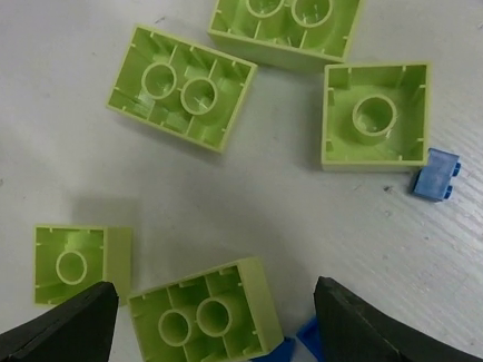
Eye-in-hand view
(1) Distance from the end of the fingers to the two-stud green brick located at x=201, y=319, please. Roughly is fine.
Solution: About 1 centimeter
